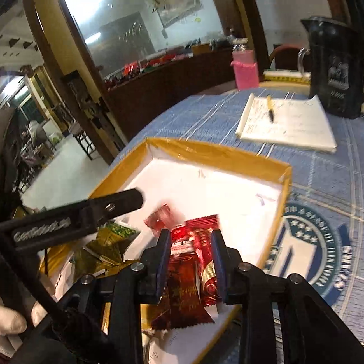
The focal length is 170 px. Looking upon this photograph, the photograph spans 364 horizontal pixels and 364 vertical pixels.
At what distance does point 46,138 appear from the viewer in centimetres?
331.8

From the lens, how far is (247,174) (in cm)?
20.0

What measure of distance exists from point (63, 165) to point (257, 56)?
3320 mm

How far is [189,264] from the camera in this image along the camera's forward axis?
14.2 cm

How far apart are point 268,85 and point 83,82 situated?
1139 mm

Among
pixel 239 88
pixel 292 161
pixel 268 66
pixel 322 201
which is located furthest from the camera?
pixel 268 66

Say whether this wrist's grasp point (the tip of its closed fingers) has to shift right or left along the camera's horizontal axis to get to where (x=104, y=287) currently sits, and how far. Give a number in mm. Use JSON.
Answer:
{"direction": "left", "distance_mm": 45}

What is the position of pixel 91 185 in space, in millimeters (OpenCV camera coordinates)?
(-1045, 37, 1785)

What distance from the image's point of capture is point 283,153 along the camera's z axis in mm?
222

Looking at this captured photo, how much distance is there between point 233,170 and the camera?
211mm

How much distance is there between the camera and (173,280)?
126 millimetres

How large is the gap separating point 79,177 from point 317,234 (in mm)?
2459

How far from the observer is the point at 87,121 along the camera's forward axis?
1071 millimetres

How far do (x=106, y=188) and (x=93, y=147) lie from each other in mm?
2545

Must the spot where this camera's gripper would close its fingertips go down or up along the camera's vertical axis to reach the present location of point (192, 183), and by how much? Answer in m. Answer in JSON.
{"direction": "up", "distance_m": 0.040}

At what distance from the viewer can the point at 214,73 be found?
3.816 ft

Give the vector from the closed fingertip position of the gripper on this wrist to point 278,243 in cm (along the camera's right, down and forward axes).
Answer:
(8.8, 1.9, 1.8)

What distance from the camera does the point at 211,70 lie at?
1139 millimetres

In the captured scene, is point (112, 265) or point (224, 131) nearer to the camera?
point (112, 265)

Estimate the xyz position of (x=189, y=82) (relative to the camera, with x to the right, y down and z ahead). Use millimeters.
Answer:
(51, -748, 1142)

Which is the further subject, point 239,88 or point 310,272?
point 239,88

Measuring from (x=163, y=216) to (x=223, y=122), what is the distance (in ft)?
0.735

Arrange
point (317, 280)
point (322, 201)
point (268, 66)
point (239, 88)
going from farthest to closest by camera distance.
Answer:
point (268, 66) > point (239, 88) > point (322, 201) > point (317, 280)

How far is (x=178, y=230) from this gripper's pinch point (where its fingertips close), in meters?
0.050

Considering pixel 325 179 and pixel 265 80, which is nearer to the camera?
pixel 325 179

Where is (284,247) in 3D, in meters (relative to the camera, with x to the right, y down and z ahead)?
(0.101, 0.065, 0.140)

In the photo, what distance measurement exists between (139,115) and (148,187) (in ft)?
3.454
